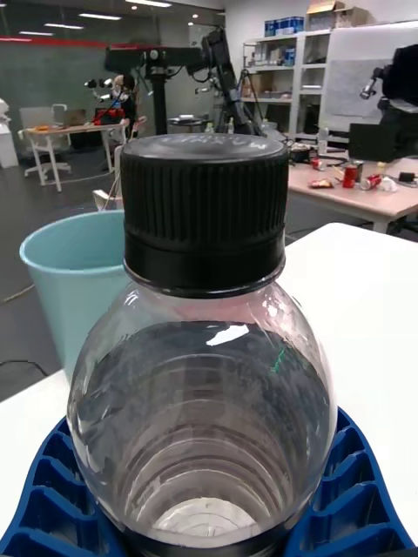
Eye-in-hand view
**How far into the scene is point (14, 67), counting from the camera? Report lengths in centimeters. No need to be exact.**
551

